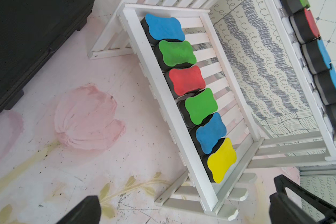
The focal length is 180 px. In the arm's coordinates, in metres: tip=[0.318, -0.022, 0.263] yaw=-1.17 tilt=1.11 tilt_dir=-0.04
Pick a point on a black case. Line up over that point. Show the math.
Black case: at (1, 30)
Going straight down, the gripper lands at: (74, 204)
Error right in the picture ≈ -0.135 m
Error up in the picture ≈ 0.168 m
Picture right, in the arm's axes = (cos(yaw), sin(yaw)) = (cos(-1.17), sin(-1.17)) = (0.390, -0.921)
Picture up, in the arm's axes = (-sin(yaw), cos(yaw)) = (0.921, 0.390)
Move = error right × picture right + error up × picture up = -0.135 × (0.390, -0.921) + 0.168 × (0.921, 0.390) = (0.102, 0.190) m
Target = tip + move = (0.318, -0.022) + (0.102, 0.190) = (0.420, 0.168) m
Distance to move = √(0.102² + 0.190²) = 0.216 m
Lined up already (within 0.02 m)? 0.216 ≥ 0.02, so no
